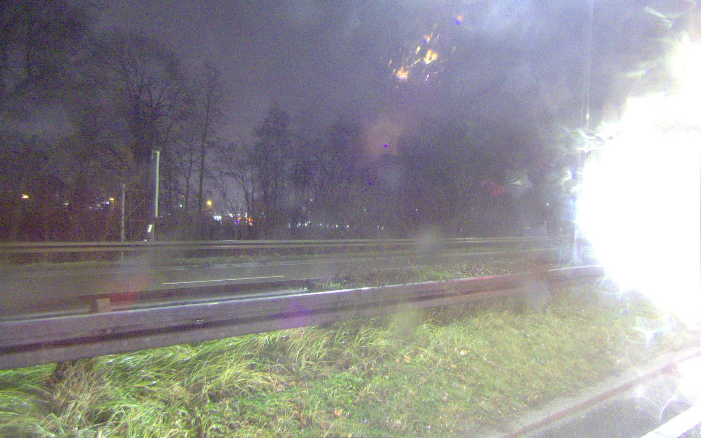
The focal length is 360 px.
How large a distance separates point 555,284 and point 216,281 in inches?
269

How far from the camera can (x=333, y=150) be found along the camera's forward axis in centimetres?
3879

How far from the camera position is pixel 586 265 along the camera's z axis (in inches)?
237

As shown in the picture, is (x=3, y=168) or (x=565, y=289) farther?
(x=3, y=168)

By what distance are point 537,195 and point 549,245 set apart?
45.3 ft

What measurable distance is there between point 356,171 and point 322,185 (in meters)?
28.8

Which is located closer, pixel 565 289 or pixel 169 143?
pixel 565 289

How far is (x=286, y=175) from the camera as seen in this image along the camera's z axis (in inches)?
1574

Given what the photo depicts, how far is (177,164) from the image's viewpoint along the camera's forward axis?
3084 cm

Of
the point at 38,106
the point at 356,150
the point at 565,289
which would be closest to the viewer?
the point at 565,289

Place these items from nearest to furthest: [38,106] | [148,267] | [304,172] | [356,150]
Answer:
[148,267], [38,106], [304,172], [356,150]

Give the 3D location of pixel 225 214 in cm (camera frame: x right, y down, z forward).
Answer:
(-592, -33, 1665)

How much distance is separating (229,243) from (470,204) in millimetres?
18426

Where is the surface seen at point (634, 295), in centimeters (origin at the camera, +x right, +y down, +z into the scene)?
(489, 123, 626)

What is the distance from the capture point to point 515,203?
180 feet

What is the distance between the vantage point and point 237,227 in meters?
16.8

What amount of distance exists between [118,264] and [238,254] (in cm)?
387

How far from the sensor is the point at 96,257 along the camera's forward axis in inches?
477

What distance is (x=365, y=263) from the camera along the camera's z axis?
4.04 m

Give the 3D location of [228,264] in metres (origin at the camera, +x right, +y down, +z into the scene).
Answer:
(-4.42, 1.48, 12.79)

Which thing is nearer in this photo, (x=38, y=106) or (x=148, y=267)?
(x=148, y=267)

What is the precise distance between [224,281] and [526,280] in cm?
625

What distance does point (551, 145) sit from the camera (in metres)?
35.4
